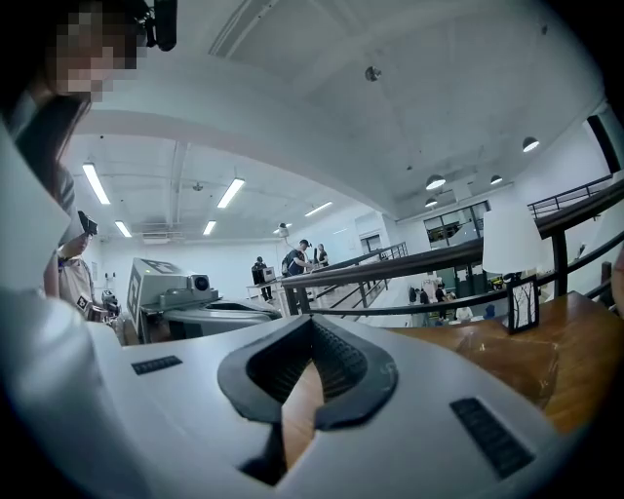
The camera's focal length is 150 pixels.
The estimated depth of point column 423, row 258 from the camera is 1.6 feet.
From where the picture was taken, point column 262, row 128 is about 3.9 feet away.
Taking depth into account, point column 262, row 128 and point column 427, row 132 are 11.5 feet apart.
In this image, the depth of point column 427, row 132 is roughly 7.5 feet.
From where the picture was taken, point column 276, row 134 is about 4.3 feet away.
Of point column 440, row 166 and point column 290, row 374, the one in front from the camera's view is point column 290, row 374.
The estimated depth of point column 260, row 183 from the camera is 11.9 feet.
